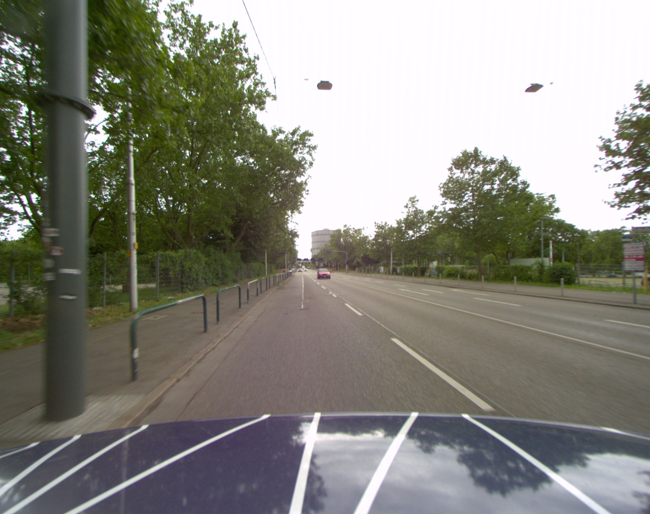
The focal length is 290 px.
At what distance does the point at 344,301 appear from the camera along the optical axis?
44.5 ft

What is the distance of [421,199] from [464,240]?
51.2 ft

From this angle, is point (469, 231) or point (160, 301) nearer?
point (160, 301)

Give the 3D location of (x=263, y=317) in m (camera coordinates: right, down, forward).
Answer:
(-2.11, 2.08, 9.70)

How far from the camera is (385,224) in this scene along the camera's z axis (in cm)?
5301

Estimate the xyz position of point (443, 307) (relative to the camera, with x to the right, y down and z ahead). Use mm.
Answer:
(4702, 2022, 11490)

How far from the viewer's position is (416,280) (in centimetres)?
3285

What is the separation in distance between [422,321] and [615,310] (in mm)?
8923

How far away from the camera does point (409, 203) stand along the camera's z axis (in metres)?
40.7

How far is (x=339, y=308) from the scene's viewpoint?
37.8 ft

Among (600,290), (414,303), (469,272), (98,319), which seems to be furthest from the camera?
(469,272)

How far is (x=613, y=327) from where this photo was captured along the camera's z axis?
786cm

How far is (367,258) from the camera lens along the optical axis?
6392cm

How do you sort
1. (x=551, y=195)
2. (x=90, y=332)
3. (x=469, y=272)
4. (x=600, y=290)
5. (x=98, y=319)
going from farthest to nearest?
(x=551, y=195), (x=469, y=272), (x=600, y=290), (x=98, y=319), (x=90, y=332)

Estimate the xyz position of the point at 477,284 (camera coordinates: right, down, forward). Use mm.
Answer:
(12613, 2347, 24240)

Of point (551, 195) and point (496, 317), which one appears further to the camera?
point (551, 195)

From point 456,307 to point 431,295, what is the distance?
5577mm

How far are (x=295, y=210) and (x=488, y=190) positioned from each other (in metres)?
18.2

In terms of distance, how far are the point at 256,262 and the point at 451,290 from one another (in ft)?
97.7

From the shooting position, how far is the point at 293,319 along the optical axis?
30.2 feet

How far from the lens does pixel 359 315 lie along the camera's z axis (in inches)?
381

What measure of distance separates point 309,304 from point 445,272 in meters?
25.2

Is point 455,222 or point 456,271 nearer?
point 455,222
